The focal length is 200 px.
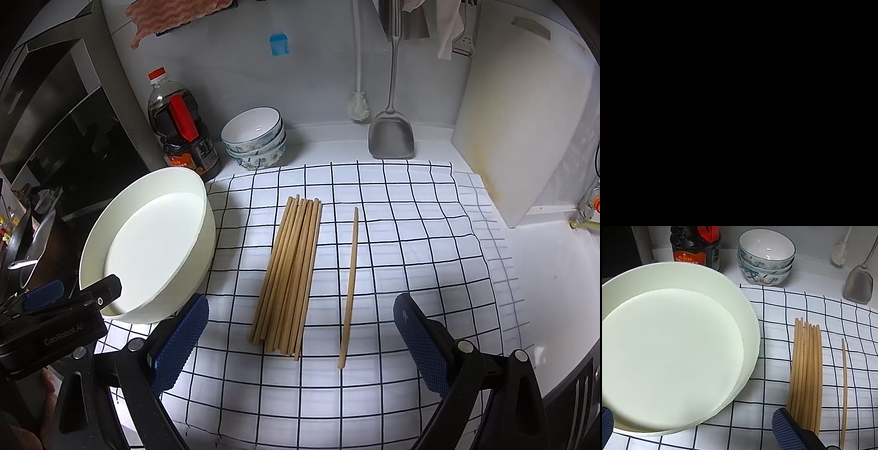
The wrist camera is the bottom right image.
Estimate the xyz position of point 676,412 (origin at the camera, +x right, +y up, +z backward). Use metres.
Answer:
(-0.080, -0.098, -0.236)

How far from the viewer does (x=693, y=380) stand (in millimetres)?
267

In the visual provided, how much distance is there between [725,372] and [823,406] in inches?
6.88

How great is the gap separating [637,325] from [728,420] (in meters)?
0.216

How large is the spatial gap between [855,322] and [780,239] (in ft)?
0.811

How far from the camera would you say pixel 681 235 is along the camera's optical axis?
1.025 feet

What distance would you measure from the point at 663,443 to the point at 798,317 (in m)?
0.330

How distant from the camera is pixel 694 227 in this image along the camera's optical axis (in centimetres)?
30.7

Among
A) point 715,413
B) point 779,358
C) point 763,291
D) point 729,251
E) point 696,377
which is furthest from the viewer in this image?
point 729,251

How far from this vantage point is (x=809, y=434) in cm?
8.3

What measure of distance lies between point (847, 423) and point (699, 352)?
0.282 m

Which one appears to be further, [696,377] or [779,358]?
[779,358]

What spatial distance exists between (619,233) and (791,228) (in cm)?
37.3

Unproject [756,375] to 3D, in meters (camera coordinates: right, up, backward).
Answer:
(0.026, -0.058, -0.309)

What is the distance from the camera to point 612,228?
11.25 inches

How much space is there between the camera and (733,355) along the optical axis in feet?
0.976

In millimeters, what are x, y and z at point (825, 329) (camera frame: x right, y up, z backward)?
(181, 19, -388)

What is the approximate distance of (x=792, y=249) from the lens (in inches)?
14.26

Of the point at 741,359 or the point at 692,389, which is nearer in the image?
the point at 692,389

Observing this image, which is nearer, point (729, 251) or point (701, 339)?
point (701, 339)

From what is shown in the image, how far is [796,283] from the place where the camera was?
461 mm

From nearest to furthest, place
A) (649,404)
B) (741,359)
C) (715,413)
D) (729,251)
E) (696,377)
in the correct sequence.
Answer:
1. (715,413)
2. (649,404)
3. (696,377)
4. (741,359)
5. (729,251)

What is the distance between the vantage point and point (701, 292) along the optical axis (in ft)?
1.162
